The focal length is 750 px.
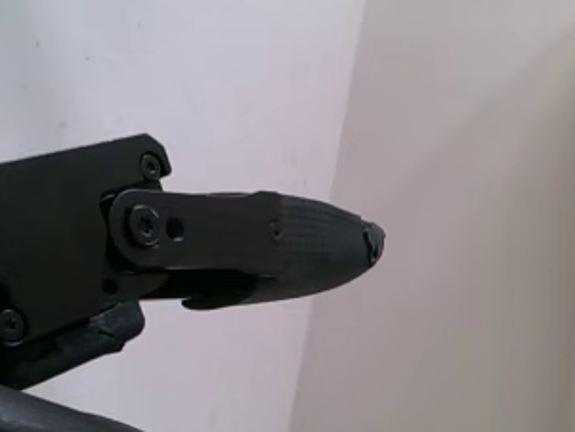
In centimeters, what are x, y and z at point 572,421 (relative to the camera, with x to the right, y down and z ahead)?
(23.0, 16.7, 61.2)

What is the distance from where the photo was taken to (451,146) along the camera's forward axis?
0.74 m

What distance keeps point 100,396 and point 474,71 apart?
21.59 inches

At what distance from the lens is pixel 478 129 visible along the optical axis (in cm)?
74.5

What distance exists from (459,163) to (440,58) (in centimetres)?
11.8

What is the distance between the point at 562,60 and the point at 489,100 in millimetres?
78

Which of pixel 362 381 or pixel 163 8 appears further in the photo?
pixel 362 381

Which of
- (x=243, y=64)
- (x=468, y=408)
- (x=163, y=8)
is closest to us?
(x=163, y=8)

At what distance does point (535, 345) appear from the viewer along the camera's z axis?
0.65 metres

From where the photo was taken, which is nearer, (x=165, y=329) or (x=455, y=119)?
(x=165, y=329)

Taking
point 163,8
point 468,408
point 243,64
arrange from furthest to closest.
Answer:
point 468,408
point 243,64
point 163,8

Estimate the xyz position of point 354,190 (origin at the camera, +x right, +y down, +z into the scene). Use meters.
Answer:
(0.063, -0.023, 0.739)

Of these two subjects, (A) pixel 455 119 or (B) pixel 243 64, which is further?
(A) pixel 455 119

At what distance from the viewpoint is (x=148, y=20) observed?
38.6 centimetres

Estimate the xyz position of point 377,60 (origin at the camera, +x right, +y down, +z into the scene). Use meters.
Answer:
(0.089, -0.155, 0.791)

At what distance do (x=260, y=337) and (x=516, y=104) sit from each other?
0.36m

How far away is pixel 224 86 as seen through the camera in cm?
48.3

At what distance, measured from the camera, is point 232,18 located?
1.613ft

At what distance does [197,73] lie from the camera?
44.4cm

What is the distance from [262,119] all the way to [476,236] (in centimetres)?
25.6

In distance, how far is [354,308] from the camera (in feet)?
2.26

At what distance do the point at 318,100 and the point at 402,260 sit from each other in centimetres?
16.4

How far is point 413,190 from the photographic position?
0.73 m
